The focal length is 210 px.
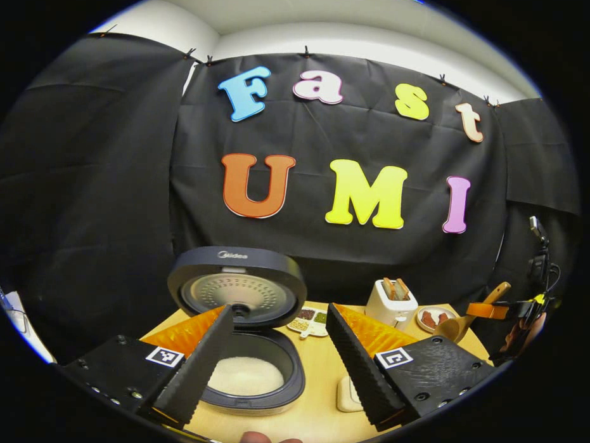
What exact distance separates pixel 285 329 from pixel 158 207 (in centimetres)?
75.2

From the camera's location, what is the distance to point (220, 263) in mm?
225

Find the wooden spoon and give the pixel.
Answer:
(457, 326)

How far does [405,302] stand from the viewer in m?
0.488

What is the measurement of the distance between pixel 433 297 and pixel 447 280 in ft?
0.381

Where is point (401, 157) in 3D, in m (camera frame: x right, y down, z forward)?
(0.467, -0.314, 0.756)

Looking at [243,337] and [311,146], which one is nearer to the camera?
[243,337]

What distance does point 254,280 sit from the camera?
0.280m

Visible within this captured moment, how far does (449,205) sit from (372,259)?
460 mm

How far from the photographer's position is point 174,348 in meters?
0.070

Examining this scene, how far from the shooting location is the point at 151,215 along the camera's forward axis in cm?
71.1

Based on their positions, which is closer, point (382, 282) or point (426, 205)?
point (382, 282)

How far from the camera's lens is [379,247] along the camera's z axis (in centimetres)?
80.5

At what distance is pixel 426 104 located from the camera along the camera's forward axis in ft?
2.202

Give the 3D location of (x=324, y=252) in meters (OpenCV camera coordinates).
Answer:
(0.124, 0.147, 0.822)

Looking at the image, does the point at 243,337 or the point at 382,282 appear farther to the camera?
the point at 382,282

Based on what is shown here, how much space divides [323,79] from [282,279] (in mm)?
968

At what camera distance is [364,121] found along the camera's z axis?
2.447 ft

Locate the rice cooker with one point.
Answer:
(255, 402)
